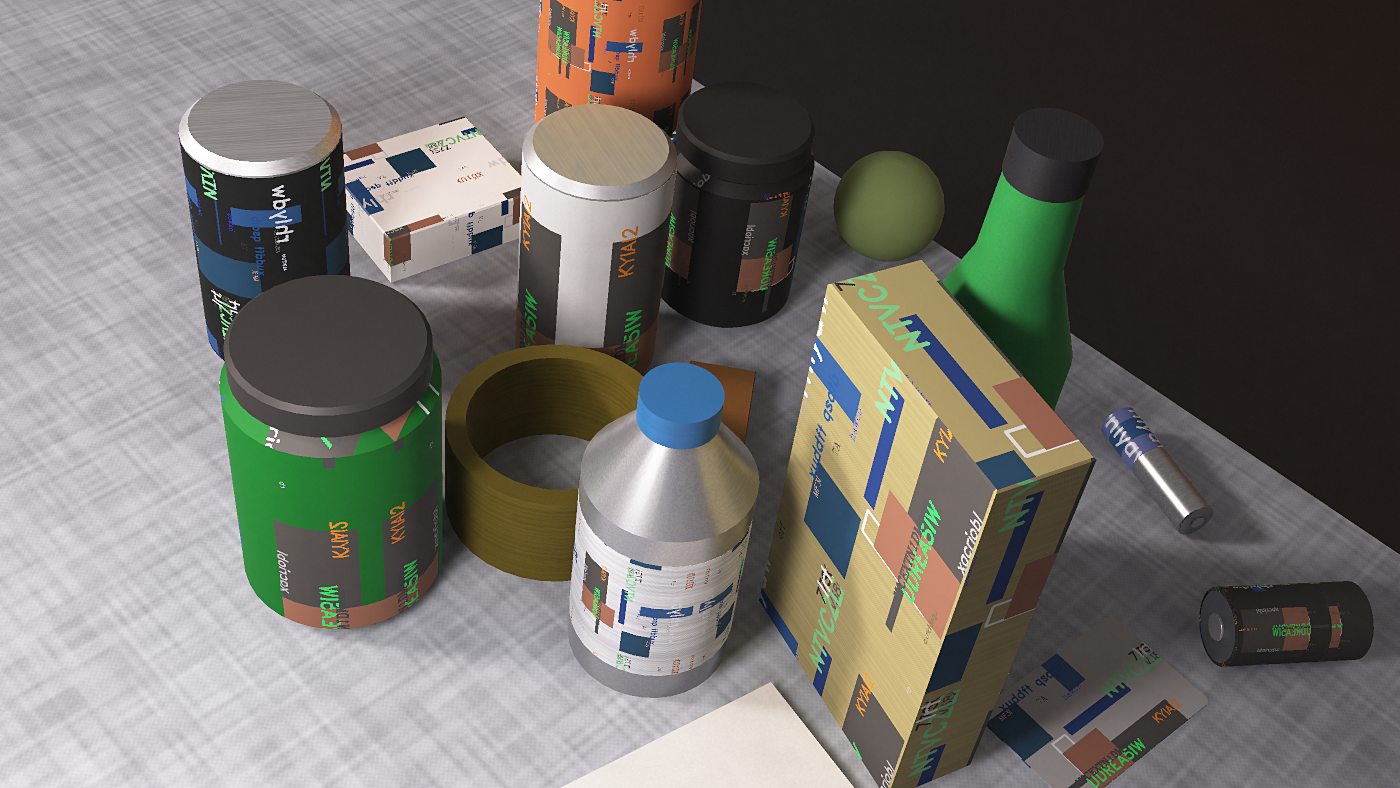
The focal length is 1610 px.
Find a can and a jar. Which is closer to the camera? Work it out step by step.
Can: pixel (262, 193), depth: about 65.8 cm
Jar: pixel (737, 203), depth: about 73.2 cm
Compare the depths: 65.8 < 73.2
Closer: can
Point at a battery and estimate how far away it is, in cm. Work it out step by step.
Location: (1285, 623)
Endpoints: (1200, 627), (1372, 618)
Apparent size = sqrt((1372 - 1200)^2 + (627 - 618)^2) = 172 px
Physical size: about 6.9 cm
Distance from the camera = focal length * physical size / apparent size = 1610 * 6.9 / 172 = 64.6 cm
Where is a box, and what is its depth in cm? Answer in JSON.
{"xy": [915, 521], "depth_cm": 53.9}
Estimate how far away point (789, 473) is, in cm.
61.7
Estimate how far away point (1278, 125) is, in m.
2.124
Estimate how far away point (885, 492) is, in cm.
55.3
